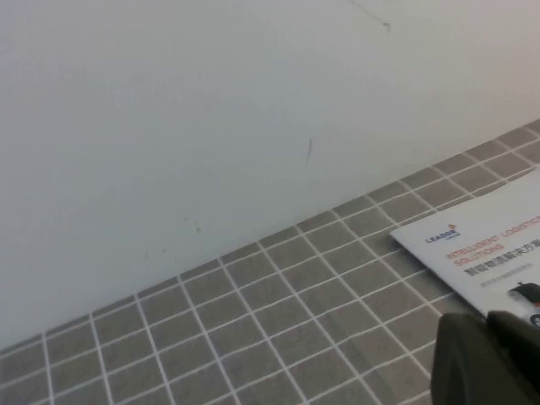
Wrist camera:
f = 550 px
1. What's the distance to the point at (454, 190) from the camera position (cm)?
approx. 66.4 cm
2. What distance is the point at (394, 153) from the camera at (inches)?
approx. 26.6 in
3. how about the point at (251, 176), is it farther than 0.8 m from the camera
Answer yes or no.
no
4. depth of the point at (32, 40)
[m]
approx. 0.435 m
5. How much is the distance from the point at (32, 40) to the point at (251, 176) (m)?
approx. 0.253 m
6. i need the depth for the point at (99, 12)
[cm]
approx. 44.7 cm
